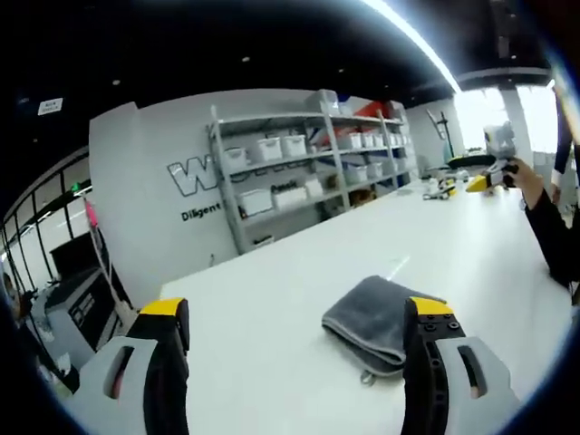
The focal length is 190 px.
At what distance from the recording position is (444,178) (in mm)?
1244

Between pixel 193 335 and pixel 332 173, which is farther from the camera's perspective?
pixel 332 173

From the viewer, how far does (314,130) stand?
119.94 inches

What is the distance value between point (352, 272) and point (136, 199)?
8.058ft

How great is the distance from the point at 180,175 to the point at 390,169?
3664mm

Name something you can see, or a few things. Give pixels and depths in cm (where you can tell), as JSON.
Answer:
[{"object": "white table", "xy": [272, 281], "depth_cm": 58.2}, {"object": "grey folded towel", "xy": [376, 319], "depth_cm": 25.6}, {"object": "dark sleeve", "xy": [548, 222]}]

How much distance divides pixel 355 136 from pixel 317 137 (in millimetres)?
659

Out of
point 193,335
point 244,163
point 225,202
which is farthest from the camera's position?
point 225,202

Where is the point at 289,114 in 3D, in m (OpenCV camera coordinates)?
(-0.043, -1.266, 2.142)

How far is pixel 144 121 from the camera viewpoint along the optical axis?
1718 mm

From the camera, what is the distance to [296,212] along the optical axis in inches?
116.07

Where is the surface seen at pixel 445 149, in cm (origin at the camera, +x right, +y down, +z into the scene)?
(176.1, -78.6, 159.7)

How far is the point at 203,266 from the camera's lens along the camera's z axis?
227.0cm

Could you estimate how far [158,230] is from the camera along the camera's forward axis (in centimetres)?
194.8

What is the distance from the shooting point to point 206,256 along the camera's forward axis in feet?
7.52

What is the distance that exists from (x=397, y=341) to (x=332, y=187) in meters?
3.16

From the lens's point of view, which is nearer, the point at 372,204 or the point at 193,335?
the point at 193,335

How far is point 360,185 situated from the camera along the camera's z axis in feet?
9.44
